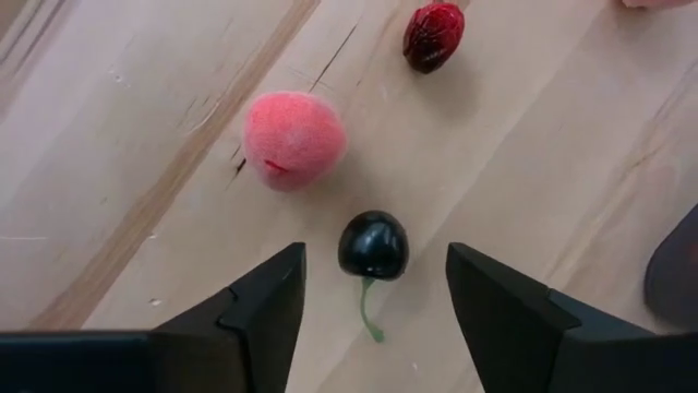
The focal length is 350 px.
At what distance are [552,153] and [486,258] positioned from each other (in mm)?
76

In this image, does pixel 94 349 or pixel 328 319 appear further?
pixel 328 319

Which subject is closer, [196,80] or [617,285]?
[196,80]

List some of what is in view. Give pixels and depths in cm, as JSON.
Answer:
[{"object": "dark cherry", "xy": [372, 245], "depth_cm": 12.0}]

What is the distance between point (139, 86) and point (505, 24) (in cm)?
13.8

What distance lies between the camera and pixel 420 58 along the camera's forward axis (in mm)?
121

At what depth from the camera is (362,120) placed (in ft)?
0.439

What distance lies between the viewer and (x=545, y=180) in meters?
0.145

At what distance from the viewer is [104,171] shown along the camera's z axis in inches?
4.90

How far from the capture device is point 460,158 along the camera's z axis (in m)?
0.140

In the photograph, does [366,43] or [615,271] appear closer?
[366,43]

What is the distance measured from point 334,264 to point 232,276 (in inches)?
1.53

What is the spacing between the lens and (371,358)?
0.144 m

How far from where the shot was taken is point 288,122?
0.342 feet

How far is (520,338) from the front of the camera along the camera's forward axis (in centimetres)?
7.0

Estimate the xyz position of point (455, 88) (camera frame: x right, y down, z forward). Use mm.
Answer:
(40, -43, 137)

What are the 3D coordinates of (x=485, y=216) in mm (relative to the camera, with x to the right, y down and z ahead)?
(55, 7, 144)

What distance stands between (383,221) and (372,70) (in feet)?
0.186
